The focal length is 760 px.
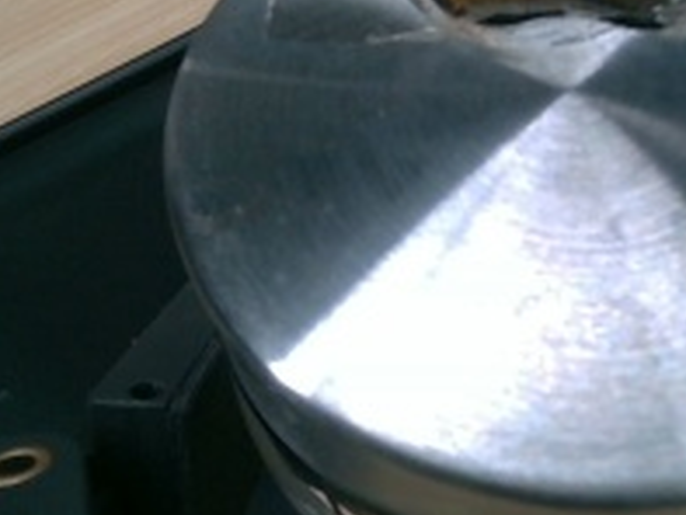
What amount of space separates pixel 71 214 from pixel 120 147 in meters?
0.03

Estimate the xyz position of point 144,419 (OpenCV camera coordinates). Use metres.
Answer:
(-0.018, 0.015, 0.072)

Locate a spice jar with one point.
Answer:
(572, 248)

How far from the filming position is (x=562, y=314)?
0.05m

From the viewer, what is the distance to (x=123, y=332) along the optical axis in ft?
0.77

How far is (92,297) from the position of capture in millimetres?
244

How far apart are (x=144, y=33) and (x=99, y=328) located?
0.14 meters

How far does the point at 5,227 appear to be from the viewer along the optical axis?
26.7cm

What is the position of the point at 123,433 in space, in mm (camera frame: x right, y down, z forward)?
(-20, 16, 72)

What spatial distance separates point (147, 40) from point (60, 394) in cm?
15.3

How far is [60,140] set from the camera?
284 millimetres

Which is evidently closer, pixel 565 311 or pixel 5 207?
pixel 565 311

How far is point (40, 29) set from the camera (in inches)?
13.00

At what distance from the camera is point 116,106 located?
0.29 m

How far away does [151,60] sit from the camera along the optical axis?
11.44 inches
